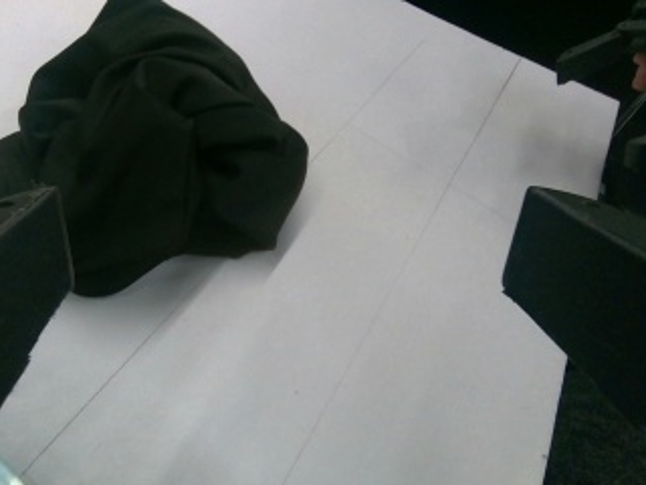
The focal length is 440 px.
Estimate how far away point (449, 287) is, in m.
0.279
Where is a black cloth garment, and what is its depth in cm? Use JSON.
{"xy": [164, 146], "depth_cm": 19.5}
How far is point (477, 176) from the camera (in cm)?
34.8
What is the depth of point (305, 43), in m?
0.410
